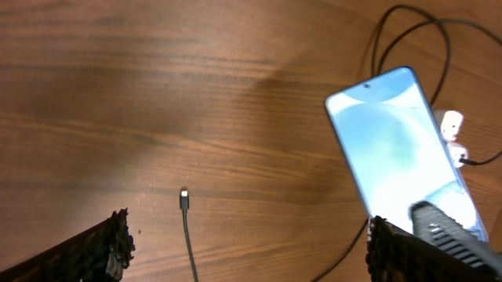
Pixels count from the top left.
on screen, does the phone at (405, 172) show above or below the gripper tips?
The phone at (405, 172) appears above the gripper tips in the camera image.

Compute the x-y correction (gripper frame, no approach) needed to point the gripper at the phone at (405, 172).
Move 0.126 meters right and 0.042 meters down.

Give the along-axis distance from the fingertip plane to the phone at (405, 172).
Roughly 0.104 meters.

